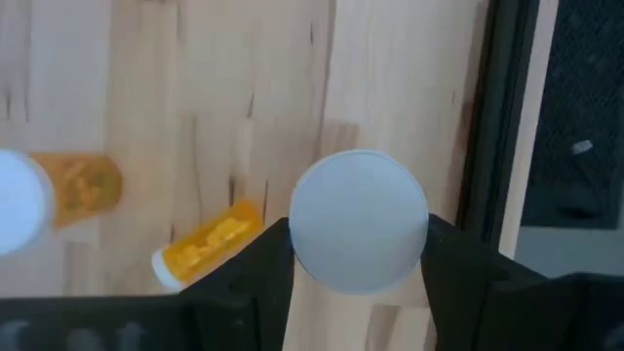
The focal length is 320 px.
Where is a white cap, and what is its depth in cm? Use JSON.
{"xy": [358, 222], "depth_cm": 9.4}
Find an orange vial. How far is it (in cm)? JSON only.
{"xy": [193, 256], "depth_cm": 17.5}
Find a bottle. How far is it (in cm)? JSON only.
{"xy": [59, 185], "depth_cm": 14.0}
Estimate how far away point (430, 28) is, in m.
0.20
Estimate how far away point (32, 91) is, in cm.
18.6
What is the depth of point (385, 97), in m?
0.20
